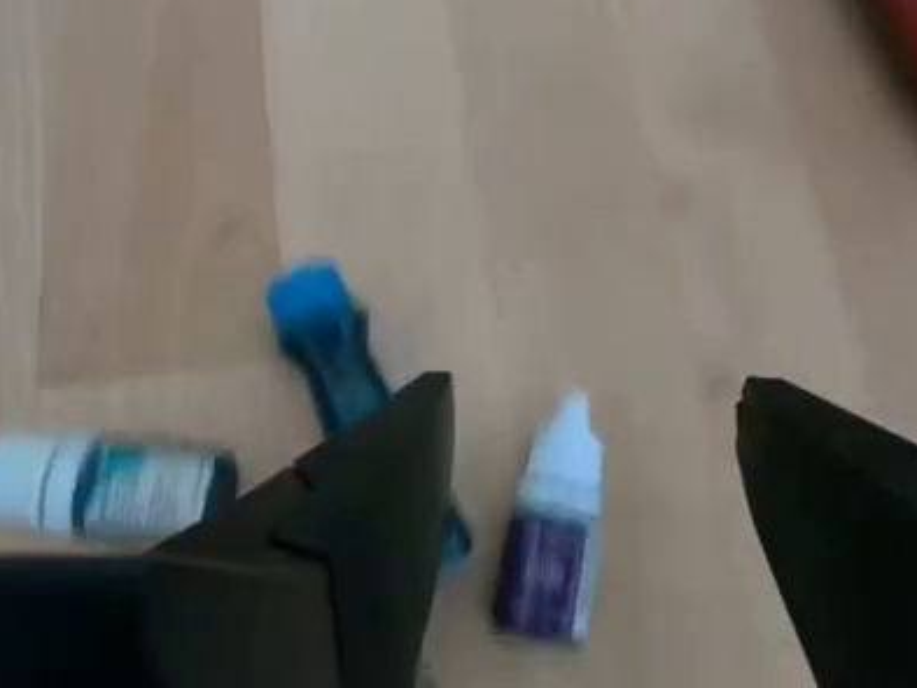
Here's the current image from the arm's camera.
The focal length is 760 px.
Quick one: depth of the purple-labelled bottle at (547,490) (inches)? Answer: Roughly 5.7 inches
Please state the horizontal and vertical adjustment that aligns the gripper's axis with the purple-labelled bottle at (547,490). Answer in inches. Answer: Left: 0.2 inches; down: 1.3 inches
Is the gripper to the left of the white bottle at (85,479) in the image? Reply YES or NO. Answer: NO
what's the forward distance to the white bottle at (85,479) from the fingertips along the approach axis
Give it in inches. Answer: Roughly 0.3 inches
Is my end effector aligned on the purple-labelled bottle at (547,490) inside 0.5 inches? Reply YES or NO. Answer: NO
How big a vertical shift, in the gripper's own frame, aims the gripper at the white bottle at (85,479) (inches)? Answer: Down: 0.7 inches
